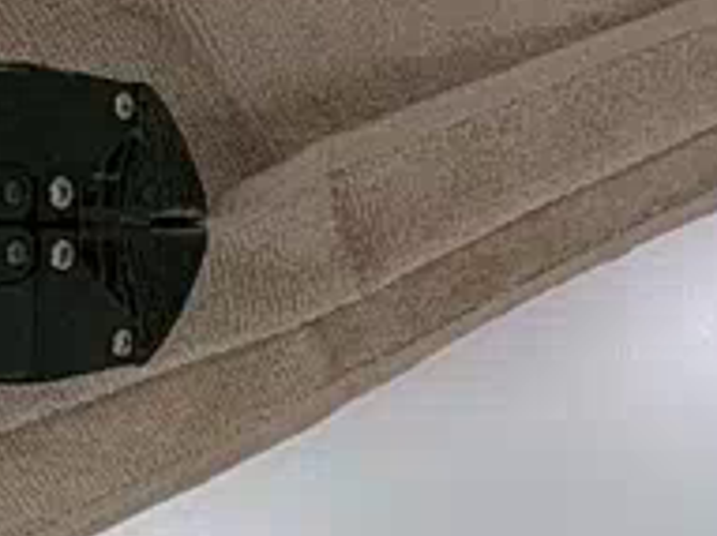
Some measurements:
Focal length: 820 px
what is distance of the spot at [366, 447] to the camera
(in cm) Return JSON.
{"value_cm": 28.3}
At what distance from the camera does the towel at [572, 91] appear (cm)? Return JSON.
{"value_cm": 24.3}
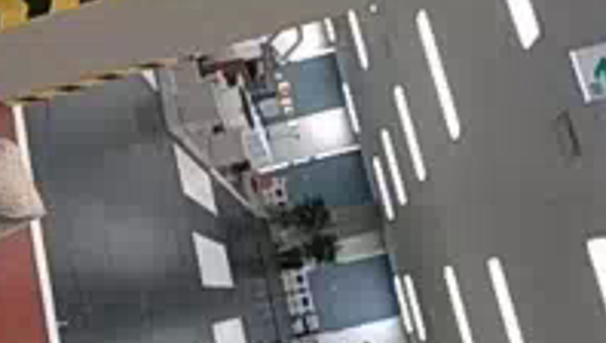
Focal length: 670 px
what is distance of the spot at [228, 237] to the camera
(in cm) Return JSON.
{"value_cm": 892.5}
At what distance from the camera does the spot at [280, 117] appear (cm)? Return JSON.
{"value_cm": 1247.7}
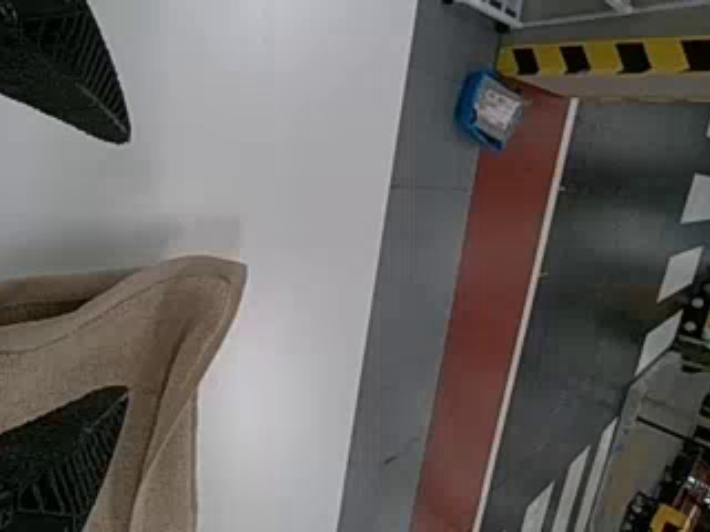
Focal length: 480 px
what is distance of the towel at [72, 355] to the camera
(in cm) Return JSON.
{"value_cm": 25.4}
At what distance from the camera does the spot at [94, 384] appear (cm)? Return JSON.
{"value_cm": 27.2}
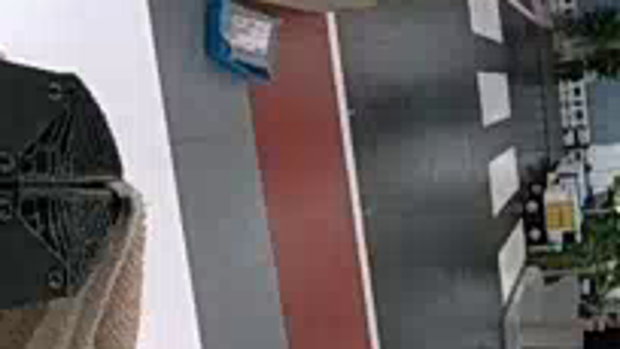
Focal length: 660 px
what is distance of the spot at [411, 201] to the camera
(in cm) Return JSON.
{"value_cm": 413.6}
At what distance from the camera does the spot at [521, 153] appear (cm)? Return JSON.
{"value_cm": 895.5}
